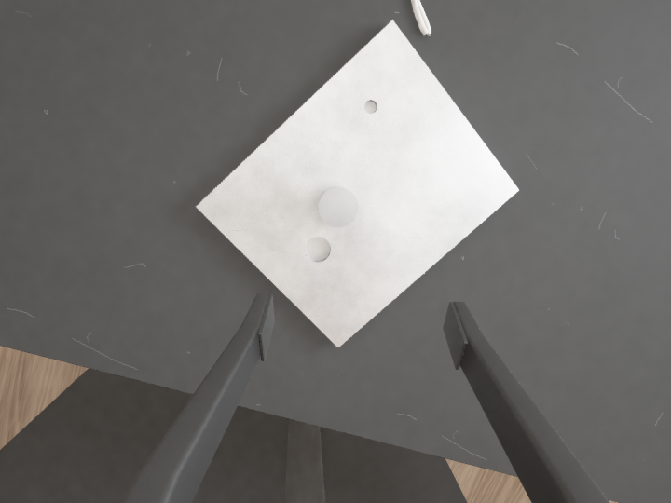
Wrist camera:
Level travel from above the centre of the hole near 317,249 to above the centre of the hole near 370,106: 11.0 cm
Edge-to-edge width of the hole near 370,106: 0.9 cm
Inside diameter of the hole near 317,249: 2.0 cm
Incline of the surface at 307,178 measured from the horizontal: 0°
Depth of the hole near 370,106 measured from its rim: 0.5 cm
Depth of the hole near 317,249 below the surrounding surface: 0.5 cm
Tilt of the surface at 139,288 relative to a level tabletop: 0°
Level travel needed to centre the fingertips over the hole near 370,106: 10.5 cm
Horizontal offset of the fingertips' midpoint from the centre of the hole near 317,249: 1.2 cm
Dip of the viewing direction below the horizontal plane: 77°
